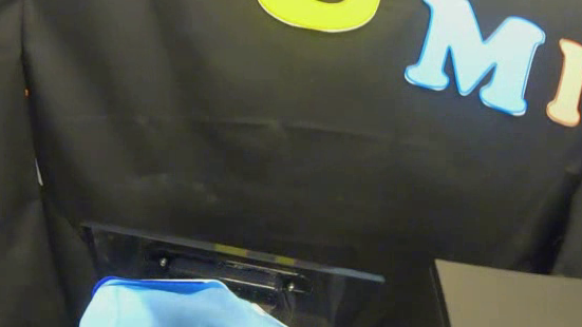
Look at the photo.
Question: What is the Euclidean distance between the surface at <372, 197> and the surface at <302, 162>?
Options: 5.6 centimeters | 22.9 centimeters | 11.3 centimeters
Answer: 22.9 centimeters

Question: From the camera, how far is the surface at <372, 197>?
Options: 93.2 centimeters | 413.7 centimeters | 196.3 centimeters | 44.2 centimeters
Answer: 93.2 centimeters

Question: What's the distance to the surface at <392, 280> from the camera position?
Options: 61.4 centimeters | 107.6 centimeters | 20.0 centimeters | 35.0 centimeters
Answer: 107.6 centimeters

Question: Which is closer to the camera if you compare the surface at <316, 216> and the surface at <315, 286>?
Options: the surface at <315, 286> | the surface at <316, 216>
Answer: the surface at <315, 286>

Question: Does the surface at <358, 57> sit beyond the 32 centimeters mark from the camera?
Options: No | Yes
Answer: Yes

